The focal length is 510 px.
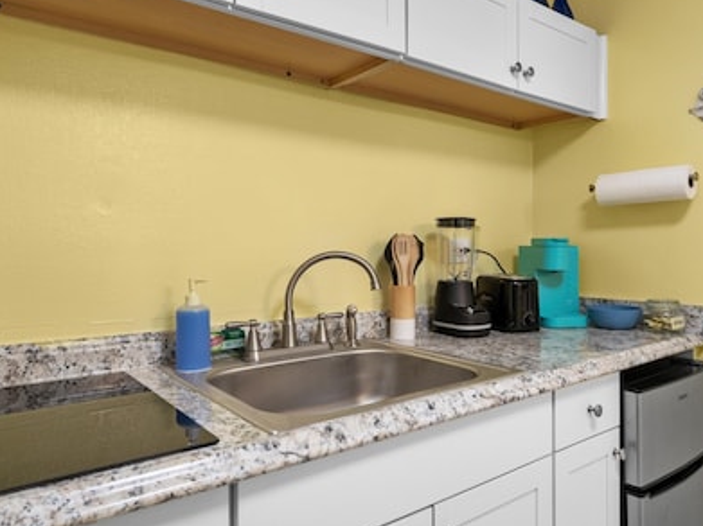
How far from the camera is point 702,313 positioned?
169cm

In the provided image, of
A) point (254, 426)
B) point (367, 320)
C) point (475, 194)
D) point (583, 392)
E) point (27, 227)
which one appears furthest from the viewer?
point (475, 194)

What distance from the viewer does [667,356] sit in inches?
63.1

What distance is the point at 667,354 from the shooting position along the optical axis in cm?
152

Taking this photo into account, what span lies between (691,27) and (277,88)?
1425 mm

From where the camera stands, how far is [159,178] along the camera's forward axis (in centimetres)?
125

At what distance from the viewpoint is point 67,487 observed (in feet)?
2.06

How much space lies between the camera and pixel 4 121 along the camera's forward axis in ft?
3.48

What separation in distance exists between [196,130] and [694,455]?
1739 millimetres

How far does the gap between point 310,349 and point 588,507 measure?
2.68ft

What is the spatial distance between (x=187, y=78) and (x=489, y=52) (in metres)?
0.89

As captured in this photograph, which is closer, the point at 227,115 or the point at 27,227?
the point at 27,227

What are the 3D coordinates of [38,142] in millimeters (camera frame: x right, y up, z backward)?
(-679, 264, -1096)

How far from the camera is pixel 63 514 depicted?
1.96ft

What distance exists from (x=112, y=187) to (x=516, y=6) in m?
1.32

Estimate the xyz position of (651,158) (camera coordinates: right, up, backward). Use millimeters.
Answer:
(1080, 378, -1796)

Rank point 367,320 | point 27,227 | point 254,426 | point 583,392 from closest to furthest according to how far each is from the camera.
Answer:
point 254,426 → point 27,227 → point 583,392 → point 367,320

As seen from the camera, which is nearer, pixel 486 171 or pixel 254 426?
pixel 254 426

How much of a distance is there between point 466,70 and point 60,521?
1381 millimetres

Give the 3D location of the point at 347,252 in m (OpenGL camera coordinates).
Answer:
(-0.01, 0.04, -1.53)

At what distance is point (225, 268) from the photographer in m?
1.36

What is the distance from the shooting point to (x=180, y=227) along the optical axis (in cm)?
129

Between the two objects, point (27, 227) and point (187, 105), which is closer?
point (27, 227)
